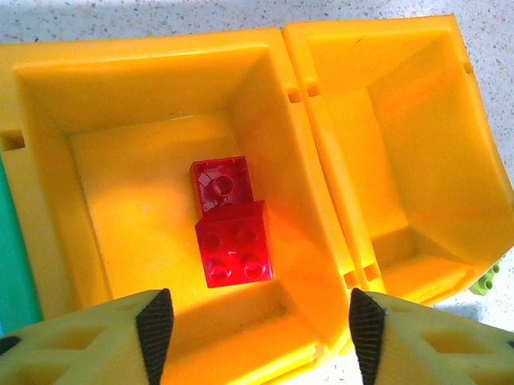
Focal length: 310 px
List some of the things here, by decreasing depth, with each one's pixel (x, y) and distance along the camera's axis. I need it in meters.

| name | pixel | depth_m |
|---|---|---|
| green toy brick | [483, 285] | 0.253 |
| yellow plastic bin | [421, 191] | 0.222 |
| yellow plastic bin | [100, 139] | 0.184 |
| red toy brick | [222, 182] | 0.181 |
| red toy brick | [232, 239] | 0.148 |
| green toy brick | [19, 305] | 0.100 |

